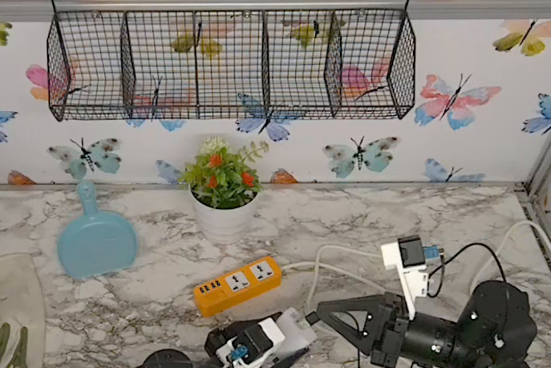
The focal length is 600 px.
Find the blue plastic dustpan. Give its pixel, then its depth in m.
(93, 243), 1.131 m
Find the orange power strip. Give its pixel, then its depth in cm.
(263, 275), 105.8 cm
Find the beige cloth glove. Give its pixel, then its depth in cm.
(1, 290), 106.4 cm
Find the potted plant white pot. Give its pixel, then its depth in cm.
(221, 226), 110.3 cm
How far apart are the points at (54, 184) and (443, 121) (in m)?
0.789
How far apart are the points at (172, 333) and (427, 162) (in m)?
0.639
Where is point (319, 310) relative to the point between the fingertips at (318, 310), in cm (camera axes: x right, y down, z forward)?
0.1, 0.0, -0.4
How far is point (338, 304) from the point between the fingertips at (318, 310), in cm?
2.8
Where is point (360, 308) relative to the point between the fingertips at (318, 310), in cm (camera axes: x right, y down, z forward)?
4.5, -0.5, -2.7
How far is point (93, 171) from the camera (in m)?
1.246
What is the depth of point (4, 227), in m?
1.168
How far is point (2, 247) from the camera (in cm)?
114.7
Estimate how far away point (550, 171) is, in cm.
120.6
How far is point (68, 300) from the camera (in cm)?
106.0
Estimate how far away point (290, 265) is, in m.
1.103
